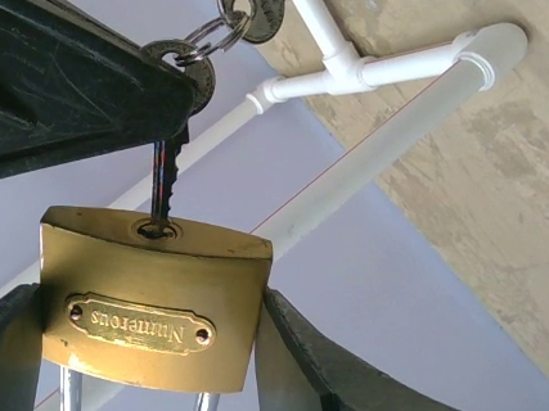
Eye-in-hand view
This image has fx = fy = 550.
Q: Could you tell me how far apart pixel (442, 397) and pixel (523, 28) really are? Answer in centimeters.
A: 51.5 cm
Q: Could you tell me how far apart pixel (208, 168) and pixel (367, 356) really are? Answer in centimeters.
A: 32.5 cm
Q: Could you tell me how far apart pixel (508, 22) and pixel (489, 49) really are? Answer in centimeters.
A: 4.0 cm
Q: Which lies at the greater depth: pixel (489, 49) or pixel (442, 397)?
A: Pixel (442, 397)
Q: Compute the depth of pixel (208, 168) in camera coordinates. Answer in centimeters.
A: 74.5 cm
Q: Is pixel (508, 22) further away from the camera than pixel (367, 356)? (Y/N)
A: N
Q: Where along the depth axis is pixel (346, 357), counting from the camera? Answer in centimeters.
A: 9.8 cm
